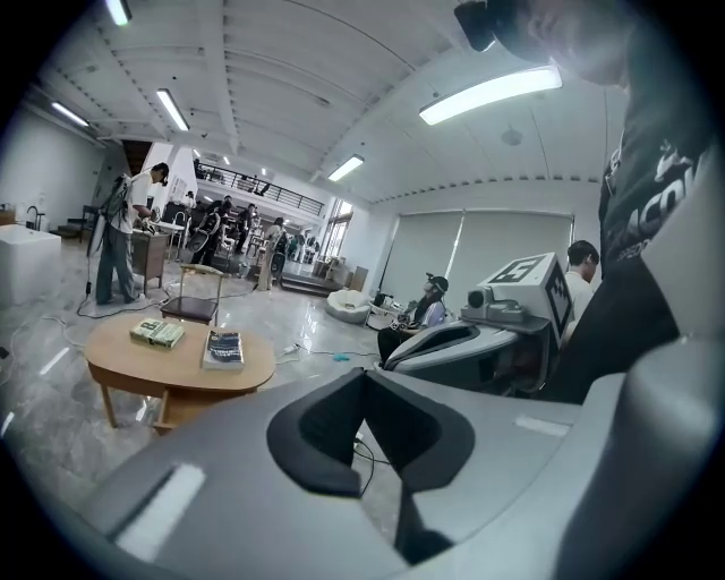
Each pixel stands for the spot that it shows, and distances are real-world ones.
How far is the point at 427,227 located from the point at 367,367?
3.013 meters

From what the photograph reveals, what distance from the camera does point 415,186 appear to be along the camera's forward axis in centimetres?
314.9

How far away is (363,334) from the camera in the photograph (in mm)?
2802

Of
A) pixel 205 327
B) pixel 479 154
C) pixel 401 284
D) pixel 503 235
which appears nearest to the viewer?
pixel 205 327

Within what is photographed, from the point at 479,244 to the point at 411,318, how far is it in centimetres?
186.9

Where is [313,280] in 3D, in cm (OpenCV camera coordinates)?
(-138.7, -20.6, 481.9)

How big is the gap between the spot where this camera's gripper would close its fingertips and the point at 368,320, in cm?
322.3

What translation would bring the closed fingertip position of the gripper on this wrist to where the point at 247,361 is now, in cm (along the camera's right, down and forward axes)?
(-57.4, 31.8, 61.0)

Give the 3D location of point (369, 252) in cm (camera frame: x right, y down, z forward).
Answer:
(23.4, -97.8, 463.7)

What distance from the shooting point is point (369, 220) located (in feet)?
15.836

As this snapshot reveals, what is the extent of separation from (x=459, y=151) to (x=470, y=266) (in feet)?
5.815

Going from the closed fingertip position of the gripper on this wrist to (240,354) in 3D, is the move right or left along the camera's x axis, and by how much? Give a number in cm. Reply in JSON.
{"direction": "left", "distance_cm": 59.5}

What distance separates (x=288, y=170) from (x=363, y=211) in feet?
8.191

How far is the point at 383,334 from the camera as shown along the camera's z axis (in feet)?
6.067

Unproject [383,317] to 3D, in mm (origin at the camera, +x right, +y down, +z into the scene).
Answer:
(449, 617, 3419)

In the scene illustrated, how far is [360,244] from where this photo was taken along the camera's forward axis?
5034mm

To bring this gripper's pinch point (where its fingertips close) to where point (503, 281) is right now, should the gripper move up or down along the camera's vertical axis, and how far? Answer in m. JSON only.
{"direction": "up", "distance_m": 0.060}

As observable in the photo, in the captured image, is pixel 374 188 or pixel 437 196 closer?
pixel 437 196

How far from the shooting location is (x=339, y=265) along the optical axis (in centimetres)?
562.5

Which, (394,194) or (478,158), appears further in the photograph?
(394,194)

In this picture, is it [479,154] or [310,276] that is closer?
[479,154]

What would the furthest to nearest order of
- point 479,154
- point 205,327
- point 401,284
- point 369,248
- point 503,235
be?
1. point 369,248
2. point 401,284
3. point 503,235
4. point 479,154
5. point 205,327

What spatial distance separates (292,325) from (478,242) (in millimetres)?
3204

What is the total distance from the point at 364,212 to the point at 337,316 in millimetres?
3561

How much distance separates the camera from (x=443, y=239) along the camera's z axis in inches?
120.11

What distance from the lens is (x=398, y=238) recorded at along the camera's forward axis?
13.391 feet

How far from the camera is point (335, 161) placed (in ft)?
9.745
